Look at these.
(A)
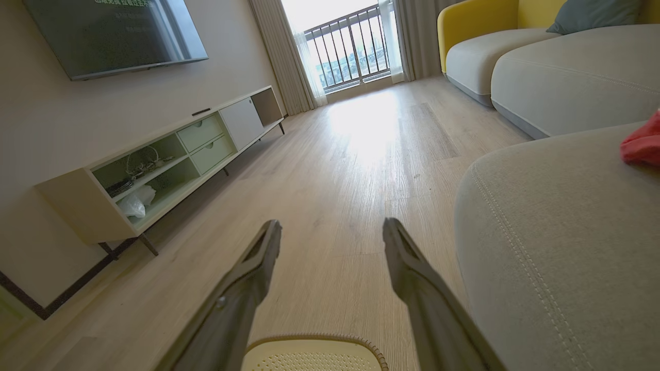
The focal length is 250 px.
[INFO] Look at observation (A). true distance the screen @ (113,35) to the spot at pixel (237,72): 1.31m.
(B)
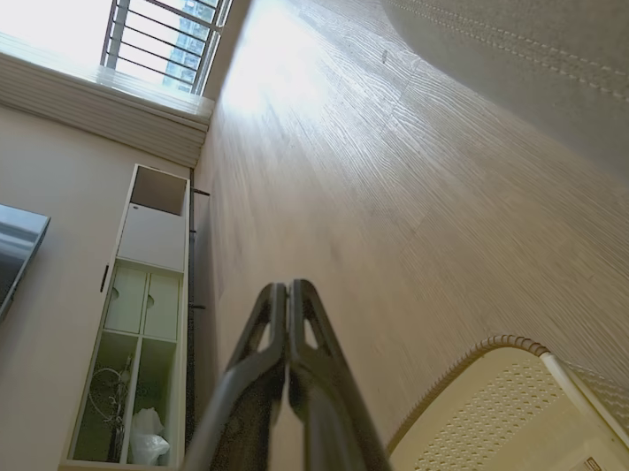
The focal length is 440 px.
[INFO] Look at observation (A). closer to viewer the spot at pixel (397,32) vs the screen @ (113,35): The screen @ (113,35).
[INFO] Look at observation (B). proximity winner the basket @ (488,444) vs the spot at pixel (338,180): The basket @ (488,444).
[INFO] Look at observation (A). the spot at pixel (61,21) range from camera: 1.19m.
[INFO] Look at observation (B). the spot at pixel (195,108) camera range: 3.52m.
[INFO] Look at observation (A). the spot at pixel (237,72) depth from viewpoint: 2.67m.
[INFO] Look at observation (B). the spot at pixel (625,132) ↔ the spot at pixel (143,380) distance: 1.82m.
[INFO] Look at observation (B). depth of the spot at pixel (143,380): 1.71m.
